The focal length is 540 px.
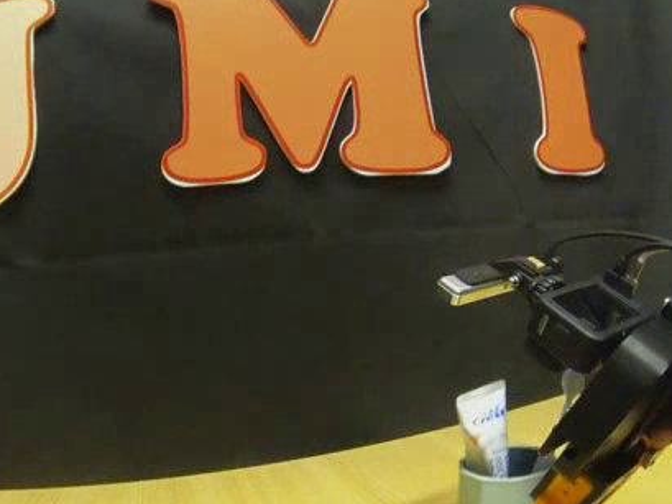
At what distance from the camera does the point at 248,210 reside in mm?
564

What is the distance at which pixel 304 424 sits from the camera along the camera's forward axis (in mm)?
599

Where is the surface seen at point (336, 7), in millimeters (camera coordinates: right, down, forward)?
(20, -349, 601)

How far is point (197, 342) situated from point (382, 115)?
1.228ft

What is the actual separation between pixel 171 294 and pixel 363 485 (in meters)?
0.319

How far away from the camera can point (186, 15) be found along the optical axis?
1.734ft

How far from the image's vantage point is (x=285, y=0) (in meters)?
0.575

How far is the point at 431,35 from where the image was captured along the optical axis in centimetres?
65.8

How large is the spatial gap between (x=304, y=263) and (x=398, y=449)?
29.2 centimetres

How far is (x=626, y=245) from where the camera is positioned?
2.628ft

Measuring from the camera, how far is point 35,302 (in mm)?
473

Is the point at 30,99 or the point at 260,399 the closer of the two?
the point at 30,99

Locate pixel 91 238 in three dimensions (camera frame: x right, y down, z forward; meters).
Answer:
(-0.249, -0.019, 0.497)

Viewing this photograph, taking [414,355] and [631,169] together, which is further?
[631,169]

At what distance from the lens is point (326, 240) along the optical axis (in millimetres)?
600

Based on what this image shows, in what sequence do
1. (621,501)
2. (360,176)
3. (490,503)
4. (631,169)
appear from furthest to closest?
1. (631,169)
2. (360,176)
3. (621,501)
4. (490,503)

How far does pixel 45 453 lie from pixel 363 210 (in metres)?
0.488

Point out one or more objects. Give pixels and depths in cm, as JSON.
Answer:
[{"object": "tube", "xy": [485, 426], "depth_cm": 33.4}]
